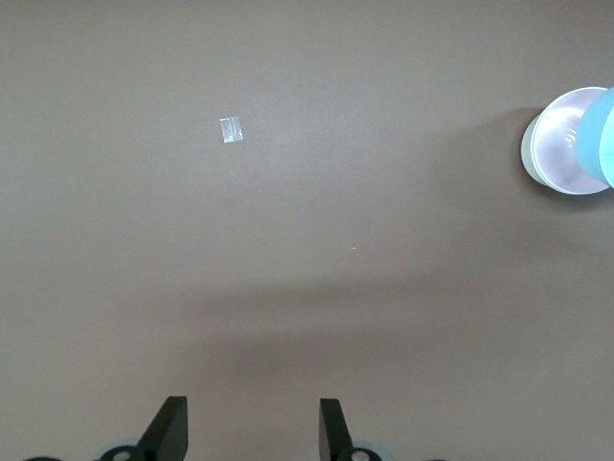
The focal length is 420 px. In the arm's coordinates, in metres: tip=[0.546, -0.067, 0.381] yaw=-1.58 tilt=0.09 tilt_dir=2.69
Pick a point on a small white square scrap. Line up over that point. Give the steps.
Small white square scrap: pixel (230, 128)
Spot straight below the gripper: (283, 257)
Gap right in the image ≈ -0.062 m
Gap up in the image ≈ 0.166 m
Image right, in the arm's axes = (cos(yaw), sin(yaw)) = (cos(-1.58), sin(-1.58)) = (-0.009, -1.000)
Image up, in the arm's axes = (-sin(yaw), cos(yaw)) = (1.000, -0.009)
Move = gap right × image right + gap up × image up = -0.062 × (-0.009, -1.000) + 0.166 × (1.000, -0.009) = (0.167, 0.061) m
Target = tip + move = (0.546, -0.067) + (0.167, 0.061) = (0.713, -0.006) m
Length of the move = √(0.167² + 0.061²) = 0.178 m
Lined up before the move (within 0.02 m)? 0.178 ≥ 0.02, so no
